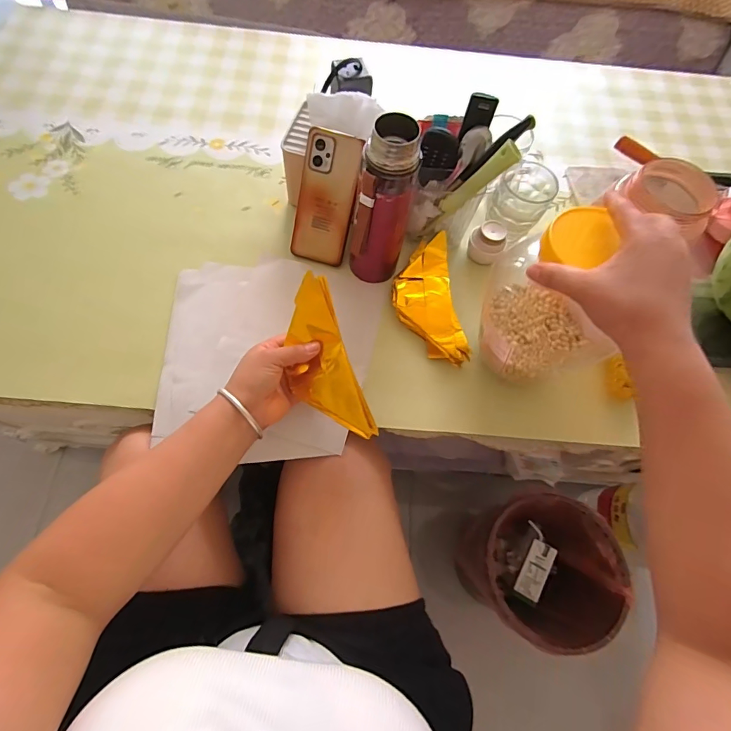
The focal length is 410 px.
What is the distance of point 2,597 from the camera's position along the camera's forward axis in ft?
0.915

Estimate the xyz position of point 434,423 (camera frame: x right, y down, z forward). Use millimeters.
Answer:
(87, 74, 531)

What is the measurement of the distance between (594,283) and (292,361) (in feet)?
0.938

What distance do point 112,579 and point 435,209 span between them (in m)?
0.542

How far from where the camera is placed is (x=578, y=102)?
79.0 centimetres

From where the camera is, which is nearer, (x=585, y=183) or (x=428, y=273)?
(x=428, y=273)

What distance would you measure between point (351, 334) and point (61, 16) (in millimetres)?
903

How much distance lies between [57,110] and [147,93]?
14.8 centimetres

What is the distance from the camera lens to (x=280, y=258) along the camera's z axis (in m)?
0.576

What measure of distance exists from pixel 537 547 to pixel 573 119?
2.598 ft

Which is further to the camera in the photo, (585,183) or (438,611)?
(438,611)

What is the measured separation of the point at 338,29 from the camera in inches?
43.97

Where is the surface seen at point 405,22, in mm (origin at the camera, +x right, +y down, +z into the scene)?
(110, -940, 1118)

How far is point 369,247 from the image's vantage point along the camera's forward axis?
52.2cm

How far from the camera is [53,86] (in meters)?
0.685

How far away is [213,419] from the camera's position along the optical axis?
387mm

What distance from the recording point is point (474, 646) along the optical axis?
2.709 ft

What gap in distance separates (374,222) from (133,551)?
413 mm

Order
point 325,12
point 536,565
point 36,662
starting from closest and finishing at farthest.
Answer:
point 36,662 < point 536,565 < point 325,12

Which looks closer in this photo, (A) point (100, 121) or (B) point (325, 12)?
(A) point (100, 121)

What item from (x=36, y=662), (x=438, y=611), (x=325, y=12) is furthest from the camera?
(x=325, y=12)

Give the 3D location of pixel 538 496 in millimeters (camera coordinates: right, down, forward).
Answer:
(295, 224, 717)

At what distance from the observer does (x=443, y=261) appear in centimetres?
57.3
